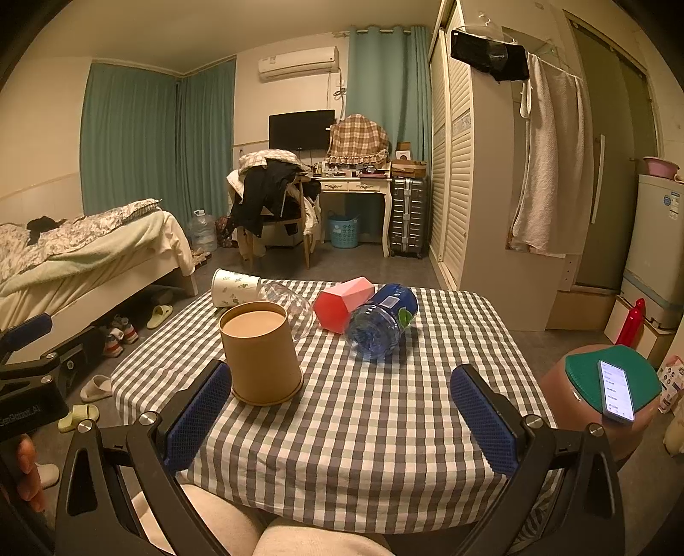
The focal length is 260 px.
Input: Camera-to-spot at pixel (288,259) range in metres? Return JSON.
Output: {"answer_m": 2.24}
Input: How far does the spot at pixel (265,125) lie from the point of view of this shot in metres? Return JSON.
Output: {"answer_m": 2.42}
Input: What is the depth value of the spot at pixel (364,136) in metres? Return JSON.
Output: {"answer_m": 2.19}
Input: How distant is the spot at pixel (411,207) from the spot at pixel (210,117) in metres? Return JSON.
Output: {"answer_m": 2.69}
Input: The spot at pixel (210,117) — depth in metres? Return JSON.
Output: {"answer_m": 2.50}
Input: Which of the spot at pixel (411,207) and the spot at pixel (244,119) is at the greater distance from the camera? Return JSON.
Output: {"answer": "spot at pixel (244,119)"}
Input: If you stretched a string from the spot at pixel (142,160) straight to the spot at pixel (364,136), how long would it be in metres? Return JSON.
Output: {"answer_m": 2.52}
